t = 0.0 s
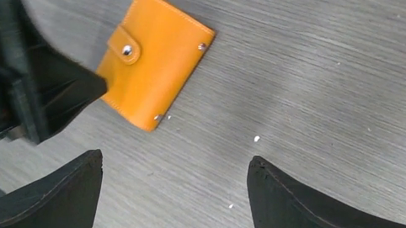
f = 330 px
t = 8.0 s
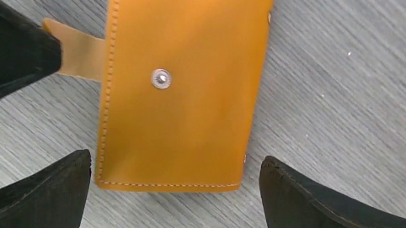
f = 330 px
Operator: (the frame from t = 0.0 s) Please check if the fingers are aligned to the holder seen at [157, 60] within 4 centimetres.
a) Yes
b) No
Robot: b)
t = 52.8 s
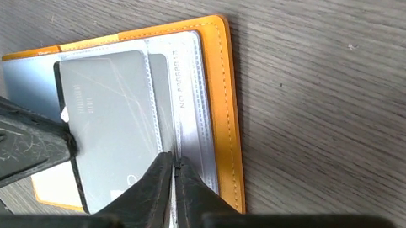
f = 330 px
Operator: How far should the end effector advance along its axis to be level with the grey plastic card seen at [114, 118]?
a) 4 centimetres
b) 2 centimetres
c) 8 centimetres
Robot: b)
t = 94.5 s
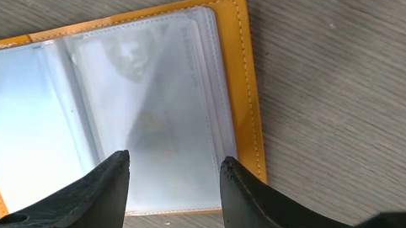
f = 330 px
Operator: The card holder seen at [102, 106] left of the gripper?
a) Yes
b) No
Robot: a)
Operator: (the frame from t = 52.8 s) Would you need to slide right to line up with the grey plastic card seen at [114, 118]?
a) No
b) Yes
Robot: a)
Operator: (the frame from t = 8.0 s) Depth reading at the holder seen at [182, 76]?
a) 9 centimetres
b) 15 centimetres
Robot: b)
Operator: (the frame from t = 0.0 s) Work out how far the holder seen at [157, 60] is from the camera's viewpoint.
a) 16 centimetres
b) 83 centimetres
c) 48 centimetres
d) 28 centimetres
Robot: d)
